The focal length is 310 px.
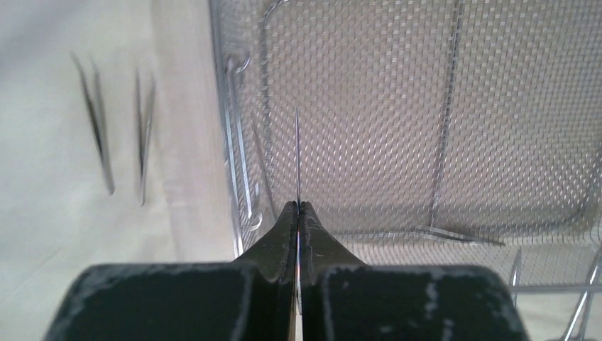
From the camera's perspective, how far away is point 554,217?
11.78 inches

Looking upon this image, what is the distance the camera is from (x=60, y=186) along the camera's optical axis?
27.4cm

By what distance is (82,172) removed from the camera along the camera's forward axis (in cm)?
27.1

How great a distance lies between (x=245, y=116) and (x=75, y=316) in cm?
23.8

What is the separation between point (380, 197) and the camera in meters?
0.287

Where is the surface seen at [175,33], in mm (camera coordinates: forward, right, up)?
(238, -100, 109)

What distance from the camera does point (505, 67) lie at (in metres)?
0.254

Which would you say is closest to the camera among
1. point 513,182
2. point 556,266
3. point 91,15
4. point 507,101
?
point 91,15

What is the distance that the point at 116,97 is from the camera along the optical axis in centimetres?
25.2

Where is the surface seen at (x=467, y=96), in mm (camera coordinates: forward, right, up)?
(260, 142, 64)

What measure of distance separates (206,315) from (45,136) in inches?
12.38

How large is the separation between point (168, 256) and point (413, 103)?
27.1 cm

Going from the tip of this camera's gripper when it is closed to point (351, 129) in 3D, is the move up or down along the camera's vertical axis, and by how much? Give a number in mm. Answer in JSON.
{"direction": "up", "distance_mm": 55}

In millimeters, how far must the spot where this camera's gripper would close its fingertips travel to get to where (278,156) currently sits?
128

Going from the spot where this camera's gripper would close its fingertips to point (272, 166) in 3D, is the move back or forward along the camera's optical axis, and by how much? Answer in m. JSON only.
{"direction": "forward", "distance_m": 0.125}

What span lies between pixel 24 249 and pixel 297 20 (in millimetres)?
332

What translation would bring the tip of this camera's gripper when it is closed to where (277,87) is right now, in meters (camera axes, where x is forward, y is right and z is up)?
(0.103, -0.019, 0.088)

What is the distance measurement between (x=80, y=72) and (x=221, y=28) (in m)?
0.147

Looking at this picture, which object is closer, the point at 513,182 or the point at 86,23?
the point at 86,23

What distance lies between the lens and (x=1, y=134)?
0.258m

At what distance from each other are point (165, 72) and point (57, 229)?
186 mm

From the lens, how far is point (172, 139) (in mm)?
264

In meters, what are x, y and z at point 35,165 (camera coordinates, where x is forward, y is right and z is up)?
(0.267, -0.236, 0.005)

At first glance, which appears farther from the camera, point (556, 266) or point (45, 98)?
point (556, 266)

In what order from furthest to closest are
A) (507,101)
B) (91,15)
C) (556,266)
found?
(556,266) → (507,101) → (91,15)

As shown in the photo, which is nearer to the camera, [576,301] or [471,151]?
[471,151]

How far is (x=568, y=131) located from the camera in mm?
272
